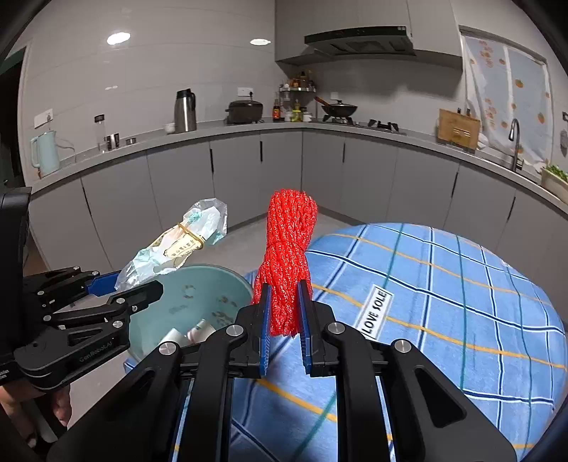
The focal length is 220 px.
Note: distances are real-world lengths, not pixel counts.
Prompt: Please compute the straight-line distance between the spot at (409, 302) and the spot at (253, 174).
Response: Roughly 140.0 cm

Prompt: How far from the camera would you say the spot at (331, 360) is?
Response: Roughly 6.4 cm

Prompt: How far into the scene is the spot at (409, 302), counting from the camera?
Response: Roughly 27.4 cm

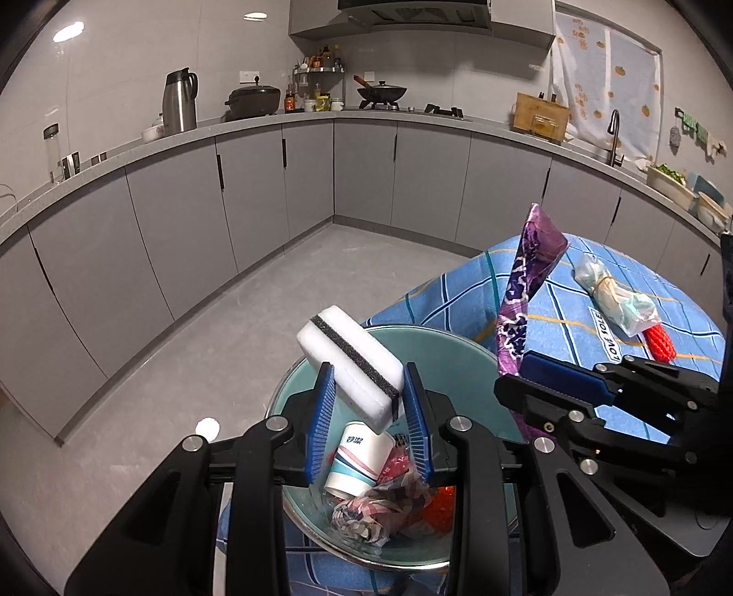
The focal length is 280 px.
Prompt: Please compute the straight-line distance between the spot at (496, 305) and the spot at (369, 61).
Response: Roughly 218.1 cm

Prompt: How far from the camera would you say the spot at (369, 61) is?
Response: Roughly 153.8 cm

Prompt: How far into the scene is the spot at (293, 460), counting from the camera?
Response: Roughly 6.6 cm

